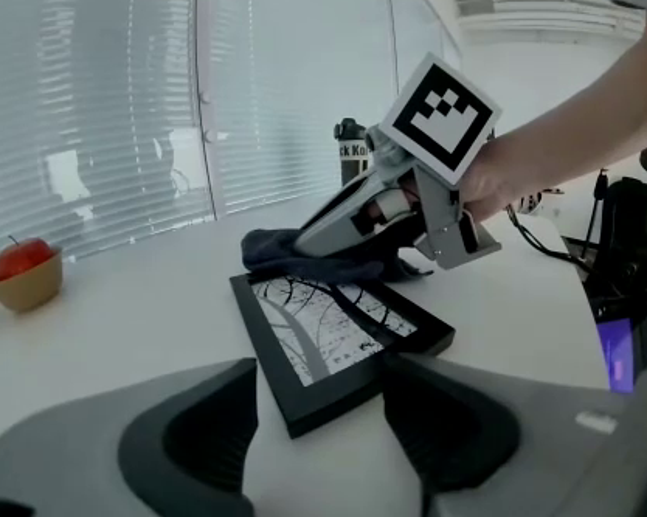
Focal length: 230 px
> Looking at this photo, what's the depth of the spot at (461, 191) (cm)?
I'd estimate 14.5 centimeters.
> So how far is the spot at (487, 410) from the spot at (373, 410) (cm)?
~8.2 centimeters
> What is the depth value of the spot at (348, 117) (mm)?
Close to 752 millimeters.
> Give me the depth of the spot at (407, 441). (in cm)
Estimated at 7.2 centimeters.
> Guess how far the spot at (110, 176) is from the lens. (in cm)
Maybe 34.7 centimeters.
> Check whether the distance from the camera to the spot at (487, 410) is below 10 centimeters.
yes
